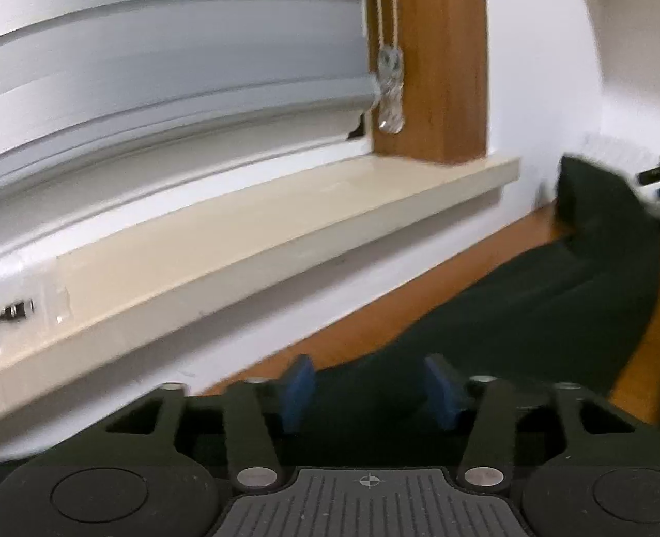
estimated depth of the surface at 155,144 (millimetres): 275
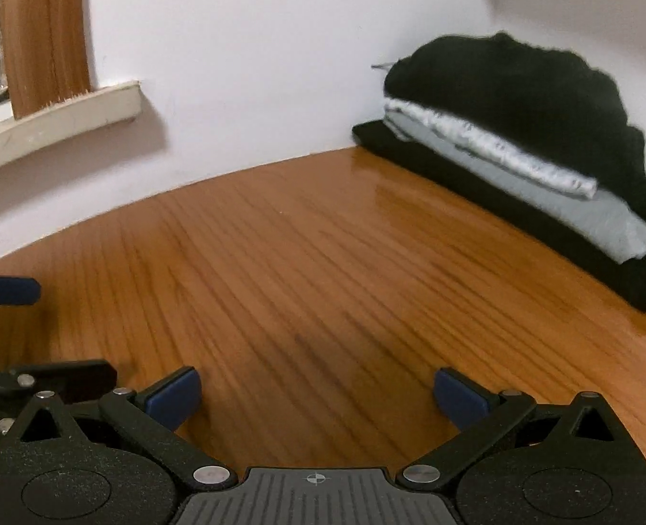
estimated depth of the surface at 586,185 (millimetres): 263
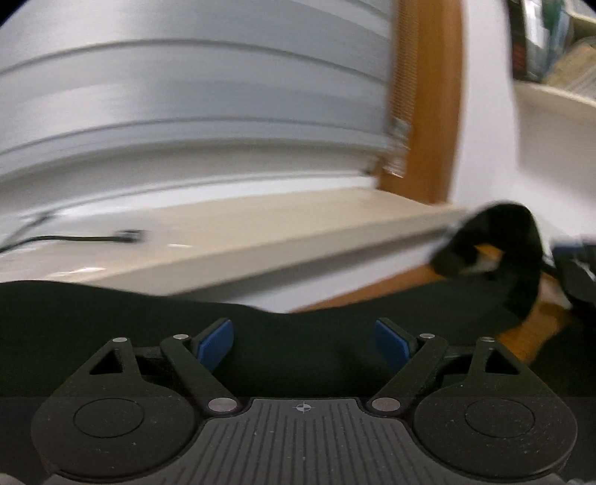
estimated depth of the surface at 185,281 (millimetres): 214
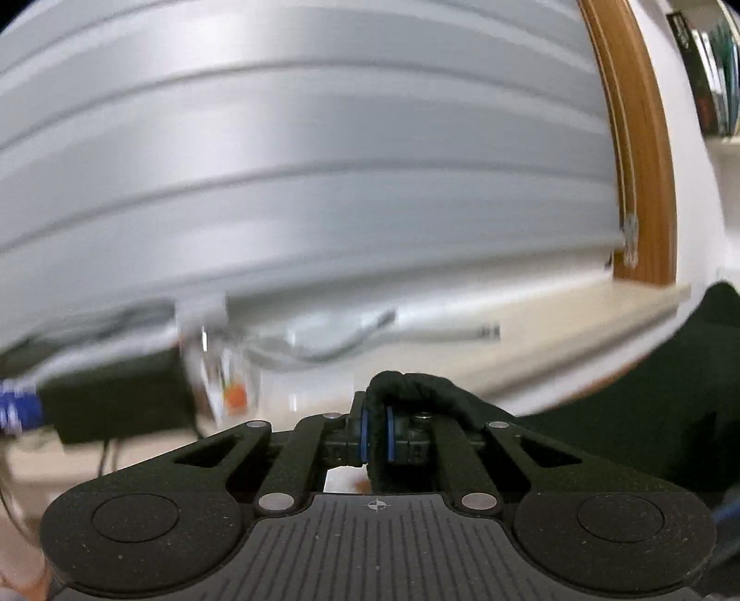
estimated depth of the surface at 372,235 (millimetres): 332
